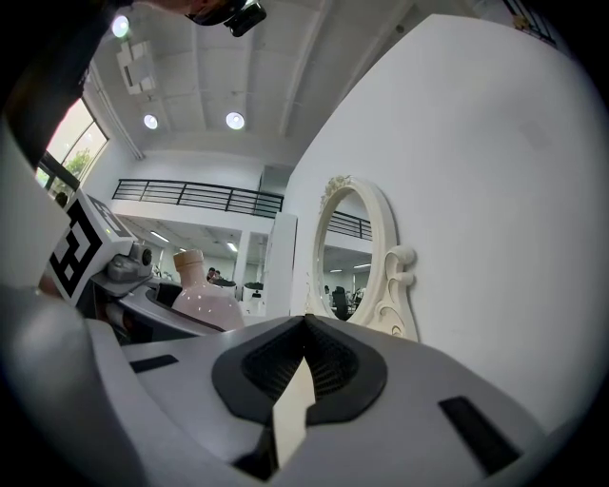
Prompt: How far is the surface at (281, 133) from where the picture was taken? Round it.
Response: 412 cm.

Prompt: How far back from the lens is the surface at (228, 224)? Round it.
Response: 323 cm.

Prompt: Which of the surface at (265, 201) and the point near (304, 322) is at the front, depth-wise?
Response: The point near (304, 322).

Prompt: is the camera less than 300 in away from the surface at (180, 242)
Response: Yes.

